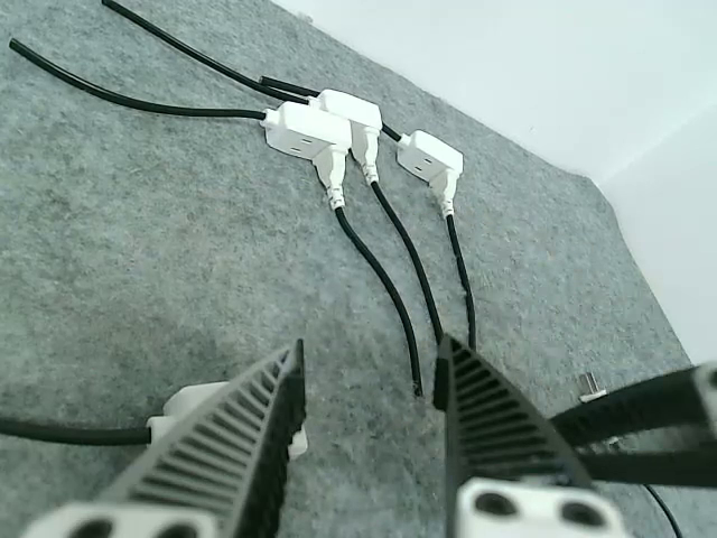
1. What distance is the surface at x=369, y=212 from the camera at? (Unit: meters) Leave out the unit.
0.349
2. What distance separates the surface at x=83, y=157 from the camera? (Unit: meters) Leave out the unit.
0.230
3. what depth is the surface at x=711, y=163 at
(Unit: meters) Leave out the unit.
0.640
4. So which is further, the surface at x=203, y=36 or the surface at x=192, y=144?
surface at x=203, y=36
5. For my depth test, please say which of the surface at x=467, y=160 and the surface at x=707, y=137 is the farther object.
surface at x=707, y=137
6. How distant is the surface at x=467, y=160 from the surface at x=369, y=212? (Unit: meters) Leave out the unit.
0.206
